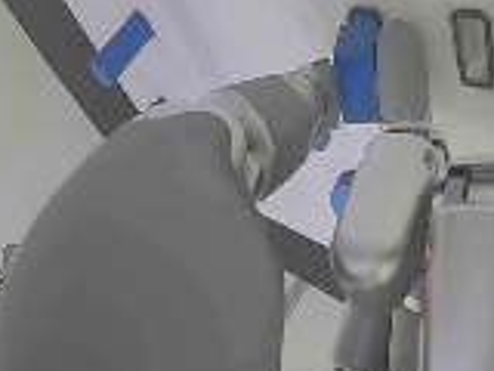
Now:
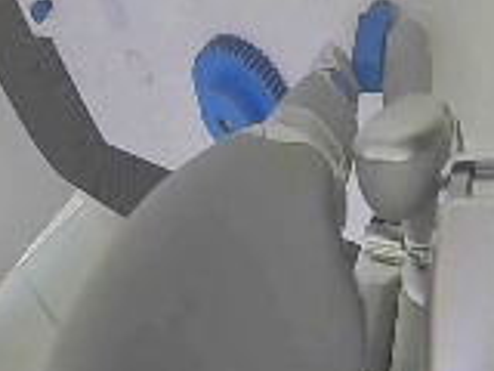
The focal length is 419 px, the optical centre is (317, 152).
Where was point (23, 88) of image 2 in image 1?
[112, 125]
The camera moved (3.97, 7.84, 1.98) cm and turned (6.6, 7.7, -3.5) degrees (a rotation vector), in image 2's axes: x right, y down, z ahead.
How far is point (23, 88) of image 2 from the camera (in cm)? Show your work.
Same point in image 1: (112, 125)
Lens distortion: too large to triangulate
Depth ≈ 46.9 cm
